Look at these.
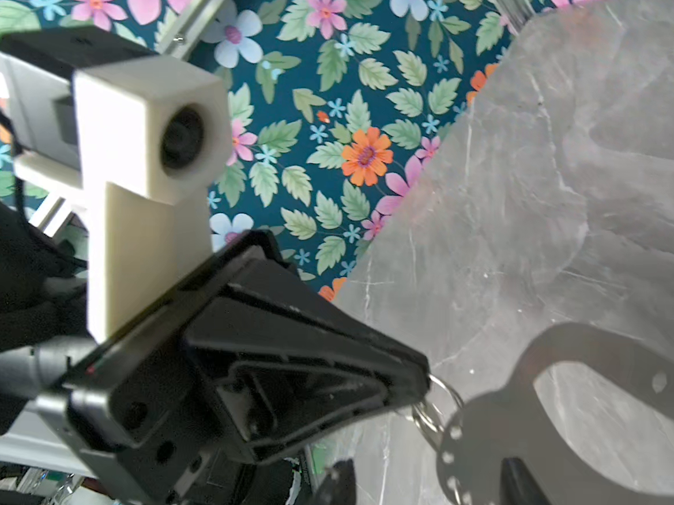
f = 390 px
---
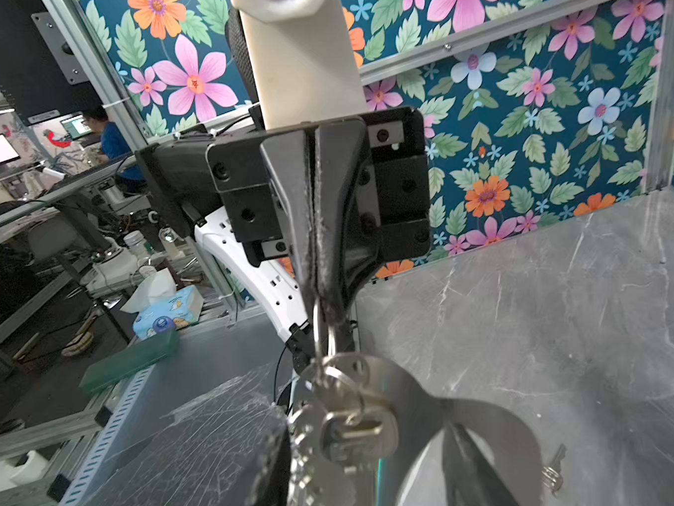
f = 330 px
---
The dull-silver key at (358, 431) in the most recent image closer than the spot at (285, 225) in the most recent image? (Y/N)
Y
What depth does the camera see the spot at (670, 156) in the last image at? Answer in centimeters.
66.3
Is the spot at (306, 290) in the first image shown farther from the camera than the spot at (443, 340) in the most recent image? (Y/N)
N
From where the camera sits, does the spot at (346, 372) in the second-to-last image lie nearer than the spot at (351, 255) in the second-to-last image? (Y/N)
Y
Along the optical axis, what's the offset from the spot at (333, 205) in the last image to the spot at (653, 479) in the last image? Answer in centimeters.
20.5
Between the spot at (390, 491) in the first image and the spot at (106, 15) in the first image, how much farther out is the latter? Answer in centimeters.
23.9
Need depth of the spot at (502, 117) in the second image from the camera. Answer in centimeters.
66.5
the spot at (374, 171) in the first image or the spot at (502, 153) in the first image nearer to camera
spot at (502, 153) in the first image
